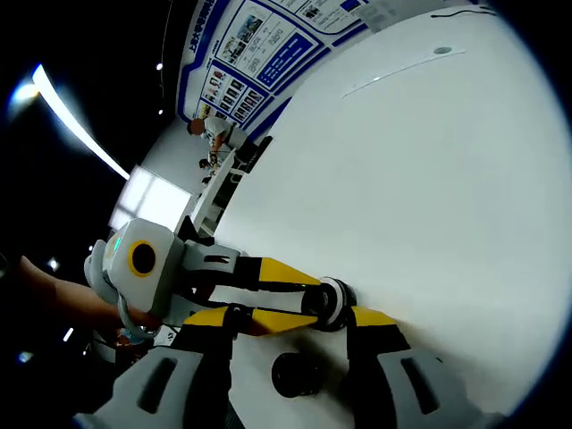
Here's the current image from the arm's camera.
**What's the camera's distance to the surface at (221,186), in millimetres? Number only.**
2044

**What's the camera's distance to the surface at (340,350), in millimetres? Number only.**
113

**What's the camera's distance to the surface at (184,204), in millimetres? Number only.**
3970

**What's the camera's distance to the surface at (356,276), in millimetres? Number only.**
139

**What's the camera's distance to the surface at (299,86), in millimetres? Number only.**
2040

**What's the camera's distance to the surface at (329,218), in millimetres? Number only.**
197

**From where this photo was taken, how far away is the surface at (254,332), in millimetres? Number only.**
110

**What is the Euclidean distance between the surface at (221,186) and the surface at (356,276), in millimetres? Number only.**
2126

